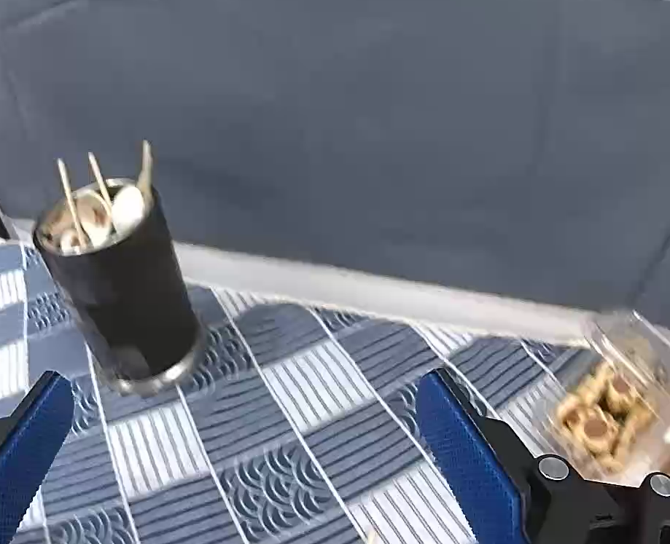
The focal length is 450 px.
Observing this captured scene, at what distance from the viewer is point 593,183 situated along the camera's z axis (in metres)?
0.325

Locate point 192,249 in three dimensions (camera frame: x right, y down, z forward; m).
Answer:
(-0.169, -0.027, 0.513)

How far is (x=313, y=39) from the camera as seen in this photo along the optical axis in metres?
0.316

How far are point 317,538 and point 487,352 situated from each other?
0.220m

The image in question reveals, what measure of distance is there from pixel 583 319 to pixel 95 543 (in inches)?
18.78

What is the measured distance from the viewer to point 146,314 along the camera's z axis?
32.3 cm

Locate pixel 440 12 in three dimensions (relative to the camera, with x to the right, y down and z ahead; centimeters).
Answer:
(8.4, -18.1, 27.7)

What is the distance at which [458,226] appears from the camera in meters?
0.393

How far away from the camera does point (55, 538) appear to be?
0.818 feet

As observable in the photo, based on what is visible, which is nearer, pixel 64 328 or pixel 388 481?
pixel 388 481

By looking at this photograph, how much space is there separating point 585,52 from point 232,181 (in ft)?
1.127

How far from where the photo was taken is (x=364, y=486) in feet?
1.005

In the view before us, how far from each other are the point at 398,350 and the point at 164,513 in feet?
0.791

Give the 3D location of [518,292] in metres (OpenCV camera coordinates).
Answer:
(0.184, 0.021, 0.420)

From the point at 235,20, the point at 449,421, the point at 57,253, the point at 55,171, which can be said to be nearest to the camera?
the point at 449,421

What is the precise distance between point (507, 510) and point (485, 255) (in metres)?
0.355

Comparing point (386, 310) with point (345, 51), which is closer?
point (345, 51)

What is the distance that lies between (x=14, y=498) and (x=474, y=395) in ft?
1.163

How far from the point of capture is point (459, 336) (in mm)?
412

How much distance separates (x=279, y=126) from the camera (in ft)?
1.231

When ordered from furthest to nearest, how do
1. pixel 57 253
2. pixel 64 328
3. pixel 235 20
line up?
pixel 64 328, pixel 235 20, pixel 57 253

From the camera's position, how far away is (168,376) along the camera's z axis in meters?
0.370

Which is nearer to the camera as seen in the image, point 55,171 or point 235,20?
point 235,20
